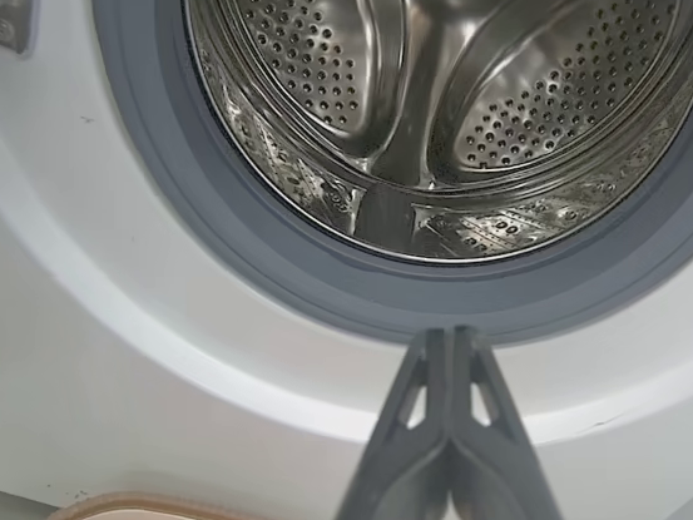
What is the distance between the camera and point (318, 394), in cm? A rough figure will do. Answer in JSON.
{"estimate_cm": 44}
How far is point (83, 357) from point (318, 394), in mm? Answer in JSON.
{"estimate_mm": 153}
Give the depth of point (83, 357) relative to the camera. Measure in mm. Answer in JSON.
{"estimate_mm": 433}
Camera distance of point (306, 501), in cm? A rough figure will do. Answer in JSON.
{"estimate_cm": 49}
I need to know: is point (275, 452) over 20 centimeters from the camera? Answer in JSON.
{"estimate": true}
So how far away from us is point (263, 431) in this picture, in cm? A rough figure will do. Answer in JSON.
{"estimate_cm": 44}
